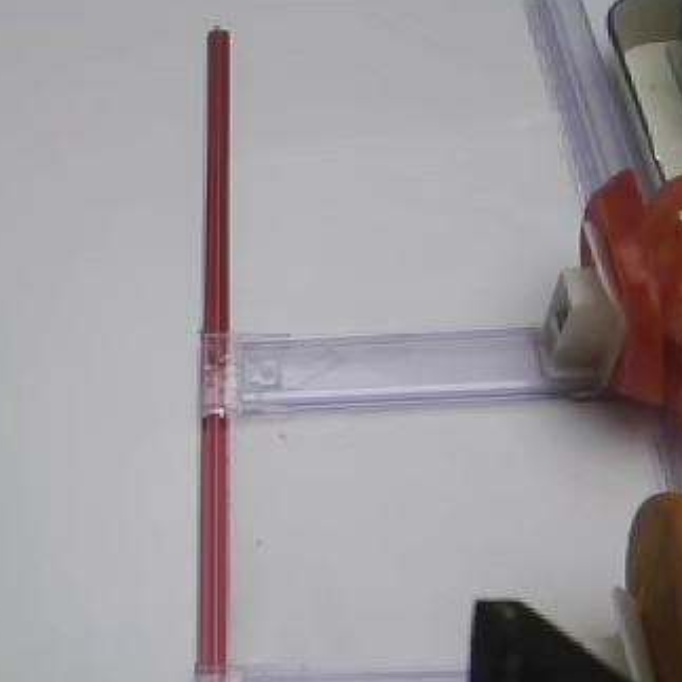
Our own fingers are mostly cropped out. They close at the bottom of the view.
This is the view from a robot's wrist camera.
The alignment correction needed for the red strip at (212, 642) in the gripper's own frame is 2 millimetres to the left and 123 millimetres down.
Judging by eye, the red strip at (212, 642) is 350 millimetres from the camera.
